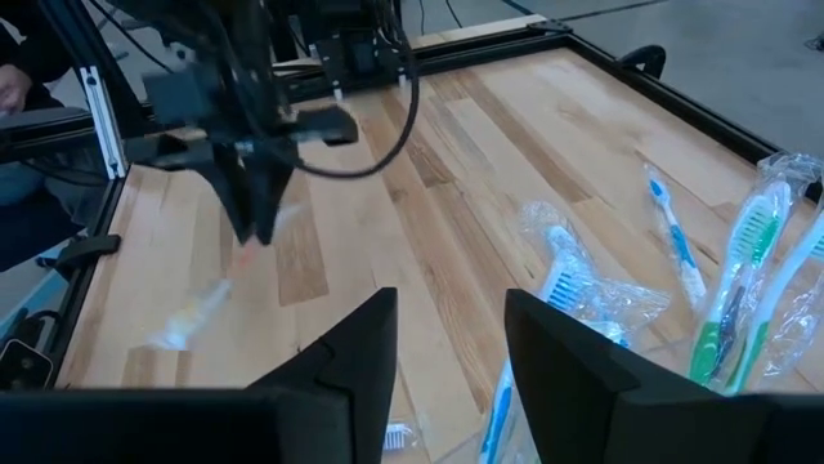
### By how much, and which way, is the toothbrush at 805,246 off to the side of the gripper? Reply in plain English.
Best guess: 6.5 inches to the right.

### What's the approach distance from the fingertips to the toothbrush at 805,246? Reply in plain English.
Approx. 3.0 inches.

